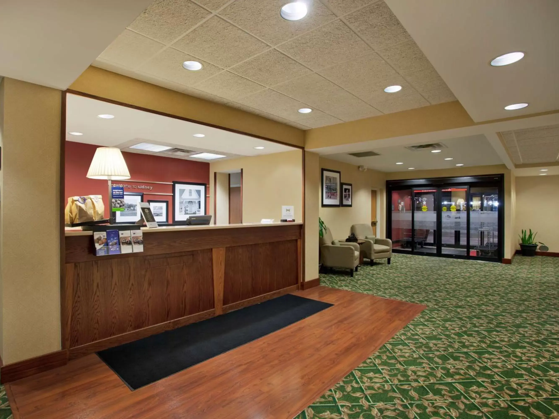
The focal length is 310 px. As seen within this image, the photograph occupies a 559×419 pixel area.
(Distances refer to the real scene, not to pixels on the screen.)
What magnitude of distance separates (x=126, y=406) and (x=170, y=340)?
3.66 ft

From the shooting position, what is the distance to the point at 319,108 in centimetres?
423

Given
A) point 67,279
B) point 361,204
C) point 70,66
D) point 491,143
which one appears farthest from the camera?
point 361,204

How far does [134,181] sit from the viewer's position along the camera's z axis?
6268mm

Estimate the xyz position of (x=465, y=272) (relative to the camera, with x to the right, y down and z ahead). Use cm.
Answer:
(423, 143, 717)

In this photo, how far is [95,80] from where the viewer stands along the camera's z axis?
115 inches

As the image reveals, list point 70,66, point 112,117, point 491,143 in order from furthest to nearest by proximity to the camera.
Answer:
point 491,143
point 112,117
point 70,66

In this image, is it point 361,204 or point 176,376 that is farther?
point 361,204

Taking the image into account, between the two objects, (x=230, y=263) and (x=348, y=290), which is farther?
(x=348, y=290)

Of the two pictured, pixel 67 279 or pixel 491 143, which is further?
pixel 491 143

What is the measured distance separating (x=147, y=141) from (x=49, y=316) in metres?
3.27

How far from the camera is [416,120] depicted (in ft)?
14.1

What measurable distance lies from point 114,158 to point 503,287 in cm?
668

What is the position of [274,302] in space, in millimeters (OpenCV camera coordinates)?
(-85, 1419, 4726)

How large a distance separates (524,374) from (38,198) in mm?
4385

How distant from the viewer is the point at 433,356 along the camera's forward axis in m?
2.99

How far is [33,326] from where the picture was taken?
2539 millimetres

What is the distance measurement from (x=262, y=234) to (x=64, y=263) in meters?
2.67

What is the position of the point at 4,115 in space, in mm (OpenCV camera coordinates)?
(-2179, -746, 2387)

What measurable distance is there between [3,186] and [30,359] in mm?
1443

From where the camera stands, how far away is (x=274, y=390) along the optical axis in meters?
2.39

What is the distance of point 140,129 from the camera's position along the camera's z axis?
4.26 m

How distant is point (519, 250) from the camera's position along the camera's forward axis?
10.5 meters
